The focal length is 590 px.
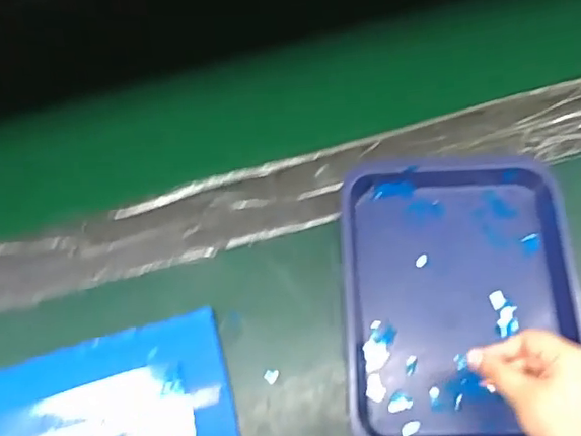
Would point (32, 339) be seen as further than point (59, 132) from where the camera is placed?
No

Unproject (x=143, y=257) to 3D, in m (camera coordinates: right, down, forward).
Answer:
(-0.154, 0.041, 0.625)

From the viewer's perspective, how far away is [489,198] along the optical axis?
607 mm

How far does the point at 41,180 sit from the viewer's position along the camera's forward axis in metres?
1.23

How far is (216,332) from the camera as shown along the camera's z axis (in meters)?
0.58

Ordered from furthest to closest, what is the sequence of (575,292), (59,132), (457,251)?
1. (59,132)
2. (457,251)
3. (575,292)

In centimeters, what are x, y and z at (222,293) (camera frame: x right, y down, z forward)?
(-6.8, 7.6, 59.7)

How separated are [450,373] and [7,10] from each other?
1.00 meters

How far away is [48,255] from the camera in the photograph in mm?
635

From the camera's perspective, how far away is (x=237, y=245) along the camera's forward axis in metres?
0.61

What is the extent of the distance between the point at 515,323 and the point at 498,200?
0.13 metres

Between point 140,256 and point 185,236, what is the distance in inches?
1.99

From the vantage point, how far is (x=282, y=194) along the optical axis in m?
0.63

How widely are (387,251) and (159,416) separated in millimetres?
269

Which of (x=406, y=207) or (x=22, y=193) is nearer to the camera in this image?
(x=406, y=207)

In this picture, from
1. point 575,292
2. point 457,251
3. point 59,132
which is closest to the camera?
point 575,292

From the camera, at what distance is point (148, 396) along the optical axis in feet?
1.83

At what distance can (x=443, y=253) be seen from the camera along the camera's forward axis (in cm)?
59.7

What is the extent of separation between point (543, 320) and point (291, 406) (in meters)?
0.26

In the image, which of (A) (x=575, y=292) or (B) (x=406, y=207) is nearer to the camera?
(A) (x=575, y=292)

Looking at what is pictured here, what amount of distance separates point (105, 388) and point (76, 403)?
1.21 inches

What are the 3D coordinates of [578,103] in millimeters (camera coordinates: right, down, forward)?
(319, -126, 640)

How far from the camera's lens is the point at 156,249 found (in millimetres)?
626
